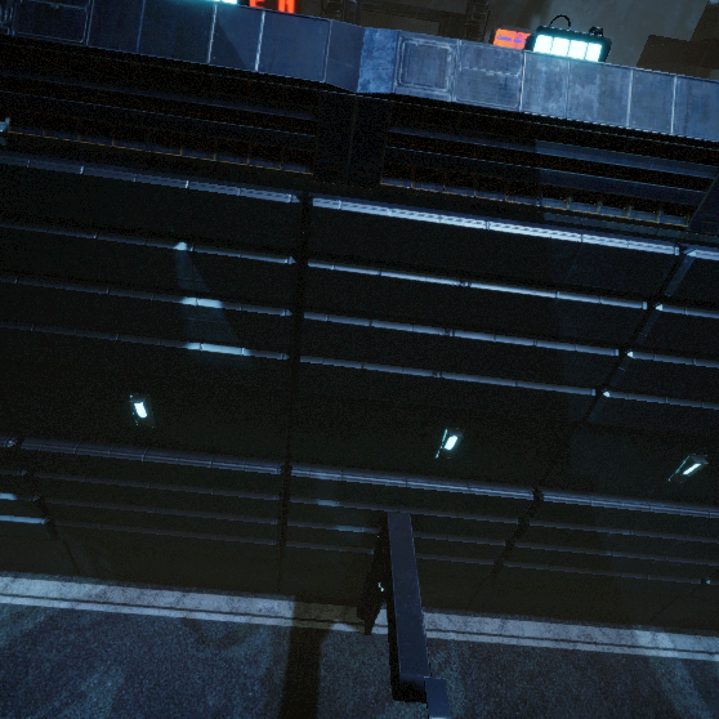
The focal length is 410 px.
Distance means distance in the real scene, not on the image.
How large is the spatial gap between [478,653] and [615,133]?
531 inches

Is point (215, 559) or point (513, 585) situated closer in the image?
point (215, 559)

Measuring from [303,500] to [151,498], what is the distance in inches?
146

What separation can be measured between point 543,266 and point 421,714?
1168 centimetres

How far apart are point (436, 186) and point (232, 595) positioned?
12726 mm

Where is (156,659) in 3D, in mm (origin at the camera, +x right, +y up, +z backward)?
(-5495, -8091, -10872)

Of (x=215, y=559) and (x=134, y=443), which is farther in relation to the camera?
(x=215, y=559)

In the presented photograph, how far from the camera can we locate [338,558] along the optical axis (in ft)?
36.9

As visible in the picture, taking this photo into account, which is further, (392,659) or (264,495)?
(264,495)

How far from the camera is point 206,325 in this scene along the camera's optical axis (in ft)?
23.6

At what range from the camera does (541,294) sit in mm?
6987

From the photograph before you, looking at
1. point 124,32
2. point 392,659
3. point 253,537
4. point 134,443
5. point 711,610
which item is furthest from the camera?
point 711,610

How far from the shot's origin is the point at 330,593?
41.7ft

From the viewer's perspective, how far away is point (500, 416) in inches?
344

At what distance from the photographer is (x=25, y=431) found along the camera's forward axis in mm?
8845

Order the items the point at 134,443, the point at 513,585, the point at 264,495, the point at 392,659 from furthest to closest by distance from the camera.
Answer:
1. the point at 513,585
2. the point at 264,495
3. the point at 134,443
4. the point at 392,659

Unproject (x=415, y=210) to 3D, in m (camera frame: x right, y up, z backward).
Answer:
(0.84, 2.27, -6.34)

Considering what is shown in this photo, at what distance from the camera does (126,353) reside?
7.51m

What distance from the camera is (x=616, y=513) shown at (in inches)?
402

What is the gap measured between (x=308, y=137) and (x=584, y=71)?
4082mm

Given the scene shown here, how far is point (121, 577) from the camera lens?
40.0ft

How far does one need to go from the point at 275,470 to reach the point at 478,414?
15.4 feet

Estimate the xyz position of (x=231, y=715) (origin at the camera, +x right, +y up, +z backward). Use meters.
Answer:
(-3.23, -8.95, -10.17)
